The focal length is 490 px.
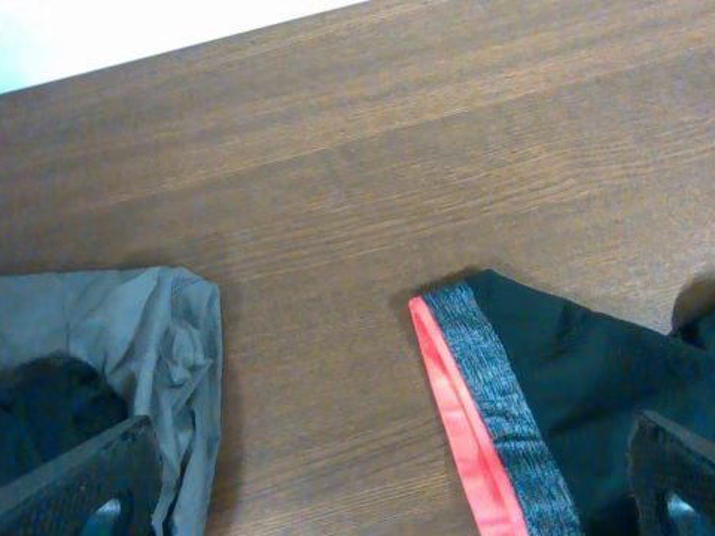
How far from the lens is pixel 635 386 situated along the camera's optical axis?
0.323 m

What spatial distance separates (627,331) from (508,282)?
9.3cm

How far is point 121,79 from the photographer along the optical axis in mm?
480

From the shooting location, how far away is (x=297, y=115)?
44.6cm

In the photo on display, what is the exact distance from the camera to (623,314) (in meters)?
0.363

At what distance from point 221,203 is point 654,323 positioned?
370mm

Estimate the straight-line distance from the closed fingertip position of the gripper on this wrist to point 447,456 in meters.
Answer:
0.284

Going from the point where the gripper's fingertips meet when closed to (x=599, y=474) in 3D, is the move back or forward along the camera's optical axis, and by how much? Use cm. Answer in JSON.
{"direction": "forward", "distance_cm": 21.2}

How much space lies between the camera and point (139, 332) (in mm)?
359

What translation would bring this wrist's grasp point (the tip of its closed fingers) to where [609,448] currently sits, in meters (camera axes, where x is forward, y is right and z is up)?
(0.213, 0.162, -0.087)

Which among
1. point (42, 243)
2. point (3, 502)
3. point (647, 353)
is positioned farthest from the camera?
point (42, 243)

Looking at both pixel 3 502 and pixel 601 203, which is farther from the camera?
pixel 601 203

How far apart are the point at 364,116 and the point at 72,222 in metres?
0.273

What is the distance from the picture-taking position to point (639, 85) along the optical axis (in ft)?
1.356

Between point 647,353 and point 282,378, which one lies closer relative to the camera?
point 647,353

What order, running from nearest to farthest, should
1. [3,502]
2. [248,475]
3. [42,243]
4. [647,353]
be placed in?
1. [3,502]
2. [647,353]
3. [248,475]
4. [42,243]

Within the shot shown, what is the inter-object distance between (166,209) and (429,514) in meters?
0.329

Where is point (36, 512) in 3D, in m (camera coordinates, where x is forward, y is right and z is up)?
(0.068, -0.043, -0.033)

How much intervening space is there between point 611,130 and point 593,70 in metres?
0.062

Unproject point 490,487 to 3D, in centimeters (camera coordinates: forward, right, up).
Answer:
(33.0, 9.4, -15.4)

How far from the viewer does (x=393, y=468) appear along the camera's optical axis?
35.4 centimetres

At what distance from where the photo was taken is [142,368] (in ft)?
1.113

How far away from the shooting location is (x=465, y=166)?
41.2cm

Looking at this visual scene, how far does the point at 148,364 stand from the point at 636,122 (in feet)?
1.435

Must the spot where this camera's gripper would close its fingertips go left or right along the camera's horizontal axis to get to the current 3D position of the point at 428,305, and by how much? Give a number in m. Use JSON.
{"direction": "right", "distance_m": 0.048}

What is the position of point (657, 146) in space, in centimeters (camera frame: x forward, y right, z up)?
(39.6, 26.0, 10.5)
